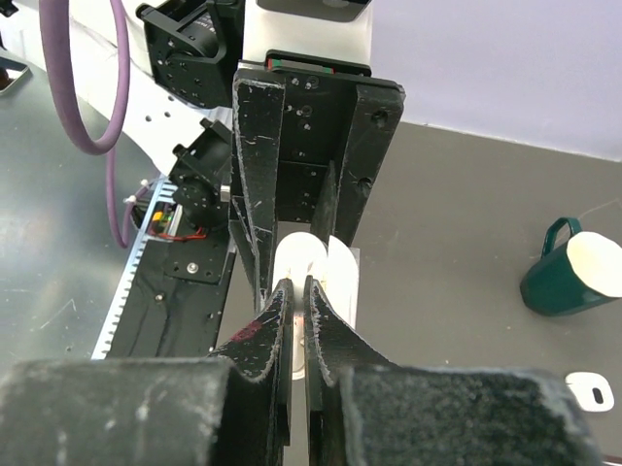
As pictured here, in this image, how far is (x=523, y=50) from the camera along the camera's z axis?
58.8 cm

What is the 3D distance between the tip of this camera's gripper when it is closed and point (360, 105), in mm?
81

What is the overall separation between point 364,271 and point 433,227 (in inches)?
5.35

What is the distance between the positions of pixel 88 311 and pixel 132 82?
0.263m

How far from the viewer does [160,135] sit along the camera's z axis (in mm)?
388

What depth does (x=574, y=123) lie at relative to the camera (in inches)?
27.31

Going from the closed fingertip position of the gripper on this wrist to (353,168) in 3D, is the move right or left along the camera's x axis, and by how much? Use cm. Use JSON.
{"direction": "right", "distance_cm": 2.4}

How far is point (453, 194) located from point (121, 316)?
1.653 ft

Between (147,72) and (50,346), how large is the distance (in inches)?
12.66

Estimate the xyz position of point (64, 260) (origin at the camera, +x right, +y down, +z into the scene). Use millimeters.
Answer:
(-304, 30, 465)

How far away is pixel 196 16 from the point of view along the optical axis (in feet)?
0.870

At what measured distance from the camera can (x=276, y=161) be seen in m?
0.172

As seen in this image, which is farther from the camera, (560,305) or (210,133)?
(560,305)

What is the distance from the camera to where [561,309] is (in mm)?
481

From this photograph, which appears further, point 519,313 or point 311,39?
point 519,313

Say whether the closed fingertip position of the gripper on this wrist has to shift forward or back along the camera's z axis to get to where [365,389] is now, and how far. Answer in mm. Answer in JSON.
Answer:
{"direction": "back", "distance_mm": 116}

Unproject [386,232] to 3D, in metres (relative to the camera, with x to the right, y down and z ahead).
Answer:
(0.110, -0.005, 0.555)

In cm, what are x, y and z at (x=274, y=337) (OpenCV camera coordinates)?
(-0.8, 2.4, 8.9)

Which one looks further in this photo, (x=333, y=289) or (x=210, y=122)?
(x=210, y=122)

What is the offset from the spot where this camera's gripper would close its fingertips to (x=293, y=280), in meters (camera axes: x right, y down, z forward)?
(-0.004, -0.001, 0.017)

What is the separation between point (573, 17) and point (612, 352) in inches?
18.64

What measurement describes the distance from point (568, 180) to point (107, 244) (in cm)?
73.8

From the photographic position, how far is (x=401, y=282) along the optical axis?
20.45 inches

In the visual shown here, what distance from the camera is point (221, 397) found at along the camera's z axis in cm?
3.2

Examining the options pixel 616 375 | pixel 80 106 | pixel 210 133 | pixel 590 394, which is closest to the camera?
pixel 210 133

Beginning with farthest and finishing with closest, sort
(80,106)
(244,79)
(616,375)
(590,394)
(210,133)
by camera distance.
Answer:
(80,106), (616,375), (590,394), (210,133), (244,79)

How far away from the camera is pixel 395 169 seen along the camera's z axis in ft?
2.015
